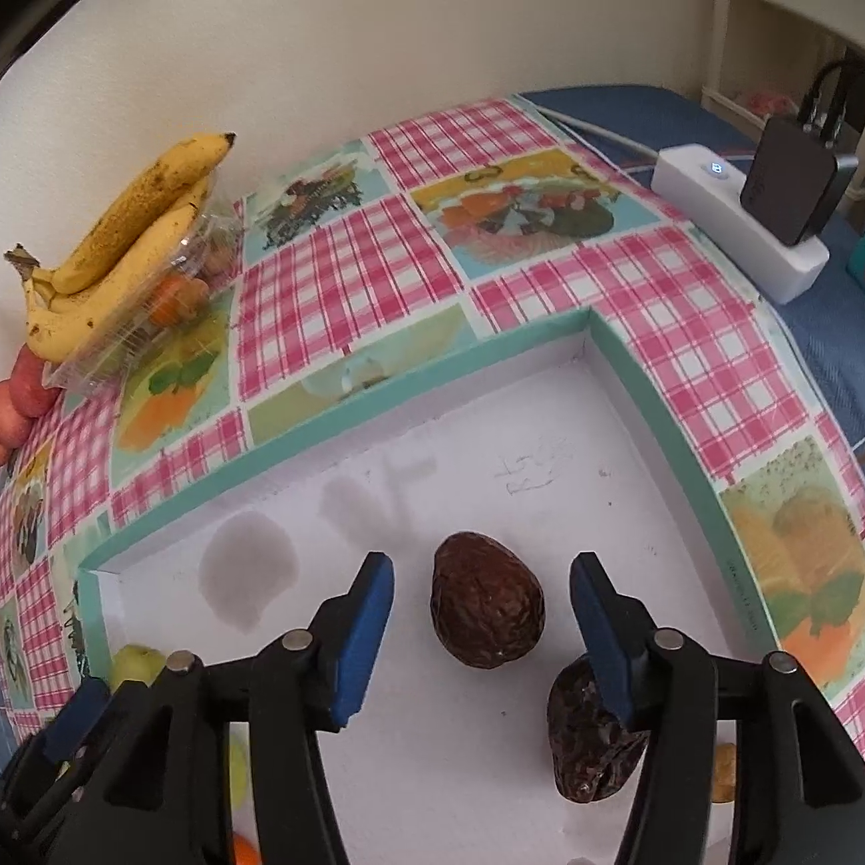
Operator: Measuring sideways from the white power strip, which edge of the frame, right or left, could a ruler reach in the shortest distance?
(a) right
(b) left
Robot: a
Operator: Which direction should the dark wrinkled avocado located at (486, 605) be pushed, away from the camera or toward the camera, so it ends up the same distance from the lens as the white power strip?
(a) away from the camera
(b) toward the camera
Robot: a
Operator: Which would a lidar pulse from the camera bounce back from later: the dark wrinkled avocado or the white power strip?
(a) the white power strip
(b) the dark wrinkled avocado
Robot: a
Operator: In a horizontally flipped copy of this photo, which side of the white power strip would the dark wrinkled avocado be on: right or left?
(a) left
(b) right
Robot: b
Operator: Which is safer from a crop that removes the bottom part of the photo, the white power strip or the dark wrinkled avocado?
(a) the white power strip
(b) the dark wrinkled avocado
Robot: a
